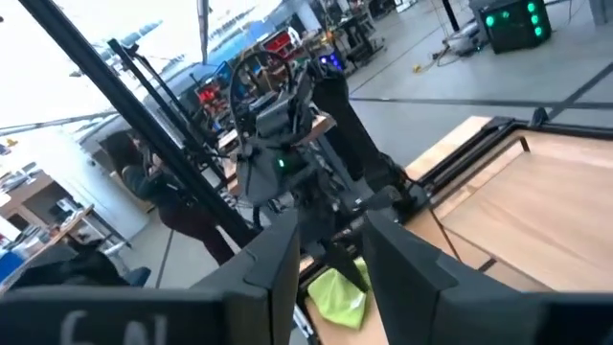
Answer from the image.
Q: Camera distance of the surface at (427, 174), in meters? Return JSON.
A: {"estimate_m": 0.862}
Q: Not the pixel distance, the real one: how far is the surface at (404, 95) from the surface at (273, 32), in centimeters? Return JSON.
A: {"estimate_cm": 245.3}
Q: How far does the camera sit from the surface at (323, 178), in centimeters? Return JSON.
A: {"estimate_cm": 42.5}
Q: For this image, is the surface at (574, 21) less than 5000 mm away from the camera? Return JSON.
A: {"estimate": true}
